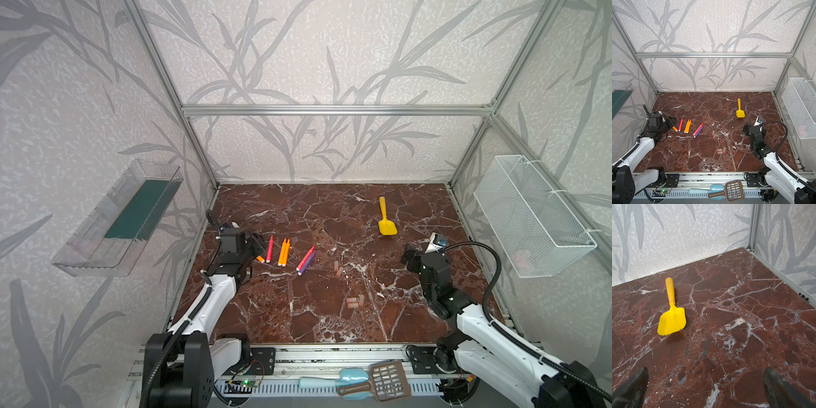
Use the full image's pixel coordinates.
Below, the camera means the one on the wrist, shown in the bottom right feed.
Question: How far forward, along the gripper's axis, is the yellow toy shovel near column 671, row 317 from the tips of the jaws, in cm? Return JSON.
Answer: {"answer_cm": 20.2}

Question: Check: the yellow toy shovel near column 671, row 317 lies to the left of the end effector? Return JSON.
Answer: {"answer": true}

